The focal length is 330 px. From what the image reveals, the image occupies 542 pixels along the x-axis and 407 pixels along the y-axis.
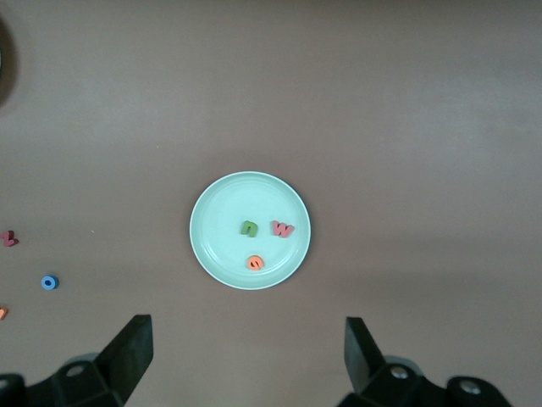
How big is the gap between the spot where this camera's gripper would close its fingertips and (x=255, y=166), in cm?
40.4

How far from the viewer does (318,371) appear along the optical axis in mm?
593

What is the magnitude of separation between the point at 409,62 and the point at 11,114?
662 mm

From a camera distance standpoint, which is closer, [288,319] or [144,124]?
[144,124]

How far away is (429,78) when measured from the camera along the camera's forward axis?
0.52 meters

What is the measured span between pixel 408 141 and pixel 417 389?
49.9cm

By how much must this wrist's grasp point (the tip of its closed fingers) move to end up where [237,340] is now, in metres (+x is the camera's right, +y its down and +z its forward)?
(-0.053, 0.185, 0.426)

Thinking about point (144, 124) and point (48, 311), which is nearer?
point (144, 124)

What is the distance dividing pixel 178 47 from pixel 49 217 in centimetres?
36.6

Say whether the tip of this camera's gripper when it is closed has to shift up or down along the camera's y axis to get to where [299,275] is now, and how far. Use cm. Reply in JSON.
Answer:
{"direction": "down", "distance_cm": 6.2}

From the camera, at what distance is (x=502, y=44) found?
513mm

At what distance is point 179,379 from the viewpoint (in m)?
0.60

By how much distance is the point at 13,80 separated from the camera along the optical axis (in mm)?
538

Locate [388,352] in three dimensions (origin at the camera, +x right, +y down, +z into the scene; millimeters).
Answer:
(206, 264, 583)

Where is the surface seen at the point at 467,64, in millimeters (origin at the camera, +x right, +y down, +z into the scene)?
(309, -225, 518)

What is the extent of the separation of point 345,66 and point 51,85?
485 millimetres

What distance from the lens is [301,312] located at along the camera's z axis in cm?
57.9

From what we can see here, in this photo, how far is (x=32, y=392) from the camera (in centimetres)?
10.3

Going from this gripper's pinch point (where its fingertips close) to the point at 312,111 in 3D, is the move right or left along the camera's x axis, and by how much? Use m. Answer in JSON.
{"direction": "right", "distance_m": 0.076}

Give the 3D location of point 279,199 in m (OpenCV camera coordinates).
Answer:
(0.011, -0.009, 0.547)

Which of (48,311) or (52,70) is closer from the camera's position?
(52,70)

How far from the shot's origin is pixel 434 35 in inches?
20.20

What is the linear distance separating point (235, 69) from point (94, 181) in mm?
303

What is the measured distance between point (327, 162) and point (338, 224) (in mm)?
106

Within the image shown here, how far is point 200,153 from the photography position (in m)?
0.55
